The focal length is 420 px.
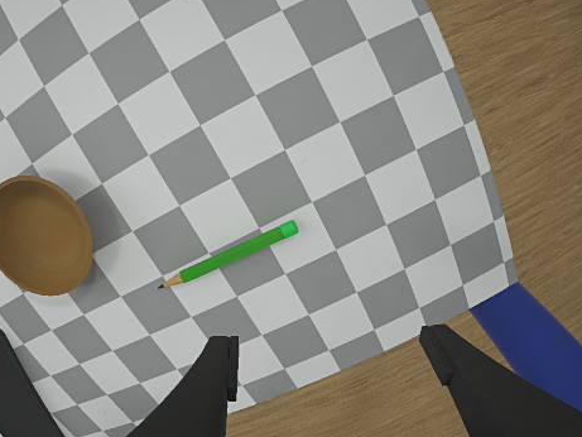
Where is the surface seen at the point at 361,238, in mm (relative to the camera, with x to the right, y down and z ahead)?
(45, 12, 264)

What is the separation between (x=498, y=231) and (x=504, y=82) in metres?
1.12

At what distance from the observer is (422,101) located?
23.6 cm

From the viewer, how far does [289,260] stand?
265 mm

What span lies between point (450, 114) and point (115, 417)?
1.133ft

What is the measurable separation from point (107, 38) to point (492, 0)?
1255 millimetres

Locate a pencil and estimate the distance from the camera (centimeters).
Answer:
(234, 254), 25.1 centimeters

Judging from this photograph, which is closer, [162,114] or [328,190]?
[162,114]

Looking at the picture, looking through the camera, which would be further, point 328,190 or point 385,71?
point 328,190

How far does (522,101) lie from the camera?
117.8 centimetres

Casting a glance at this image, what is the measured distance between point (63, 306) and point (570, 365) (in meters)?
0.51

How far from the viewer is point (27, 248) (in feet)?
0.80

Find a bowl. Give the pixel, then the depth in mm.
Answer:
(37,235), 241 mm

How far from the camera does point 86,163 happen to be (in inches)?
9.15

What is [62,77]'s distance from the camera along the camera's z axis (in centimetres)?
21.3

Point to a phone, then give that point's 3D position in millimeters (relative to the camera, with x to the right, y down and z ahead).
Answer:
[3,387], at (-246, 148, 281)

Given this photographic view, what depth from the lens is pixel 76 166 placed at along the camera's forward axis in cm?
23.2

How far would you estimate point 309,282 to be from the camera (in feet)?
0.89

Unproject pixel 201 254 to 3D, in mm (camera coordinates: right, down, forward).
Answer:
(-56, 23, 259)
